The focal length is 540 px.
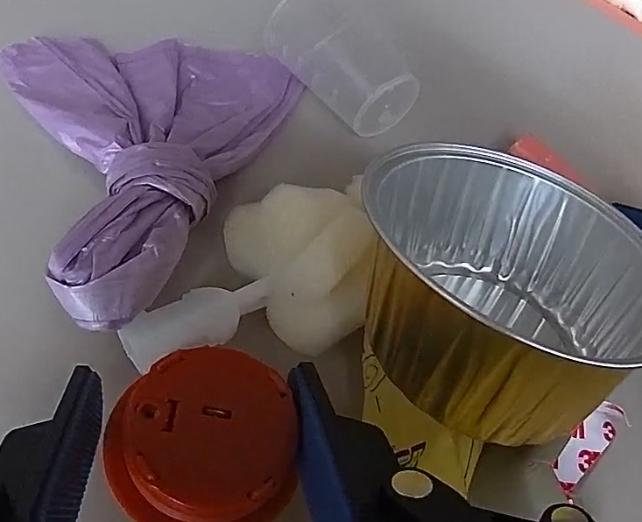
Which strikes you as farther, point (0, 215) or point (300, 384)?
point (0, 215)

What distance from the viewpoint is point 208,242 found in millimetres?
160

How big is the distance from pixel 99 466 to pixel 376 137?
0.517 ft

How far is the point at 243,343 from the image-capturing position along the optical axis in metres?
0.145

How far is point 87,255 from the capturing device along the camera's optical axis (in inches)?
4.60

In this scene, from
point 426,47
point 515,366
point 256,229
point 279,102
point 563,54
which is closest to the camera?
point 515,366

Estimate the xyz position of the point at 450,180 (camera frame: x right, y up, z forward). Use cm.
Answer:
(3.7, 2.2, 14.8)

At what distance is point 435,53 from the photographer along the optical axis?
0.886 feet

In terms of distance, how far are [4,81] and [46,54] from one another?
2.1cm

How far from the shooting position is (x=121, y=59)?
0.654ft

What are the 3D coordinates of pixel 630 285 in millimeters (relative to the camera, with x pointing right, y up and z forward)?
(82, -6, 125)

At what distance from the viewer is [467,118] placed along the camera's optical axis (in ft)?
0.786

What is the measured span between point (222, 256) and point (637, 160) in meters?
0.250

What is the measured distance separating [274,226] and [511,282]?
0.073m

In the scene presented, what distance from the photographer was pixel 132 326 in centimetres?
12.5

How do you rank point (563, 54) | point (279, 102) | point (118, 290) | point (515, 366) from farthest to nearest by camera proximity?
point (563, 54) > point (279, 102) > point (118, 290) > point (515, 366)

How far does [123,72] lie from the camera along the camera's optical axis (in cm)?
19.4

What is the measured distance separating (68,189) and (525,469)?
156 mm

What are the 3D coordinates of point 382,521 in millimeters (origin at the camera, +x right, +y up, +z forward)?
(11, -39, 75)

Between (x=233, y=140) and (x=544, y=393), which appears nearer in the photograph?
(x=544, y=393)

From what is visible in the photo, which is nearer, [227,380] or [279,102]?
[227,380]

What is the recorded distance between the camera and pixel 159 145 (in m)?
0.149

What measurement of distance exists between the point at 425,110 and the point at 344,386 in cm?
14.0
